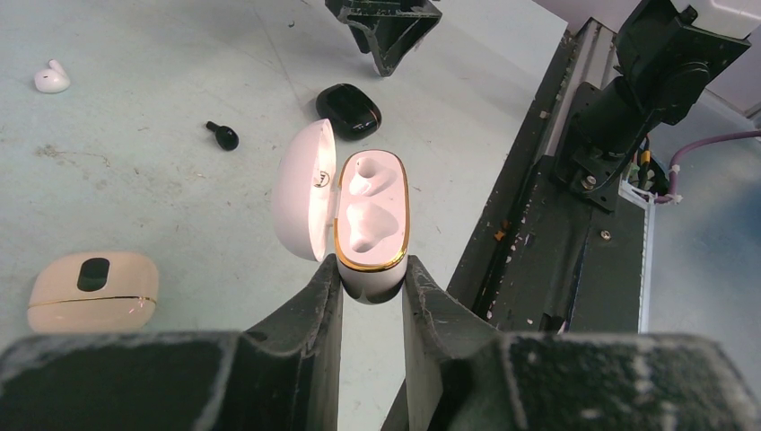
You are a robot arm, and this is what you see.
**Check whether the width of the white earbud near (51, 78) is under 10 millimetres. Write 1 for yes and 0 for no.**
0

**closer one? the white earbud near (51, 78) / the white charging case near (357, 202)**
The white charging case, it seems.

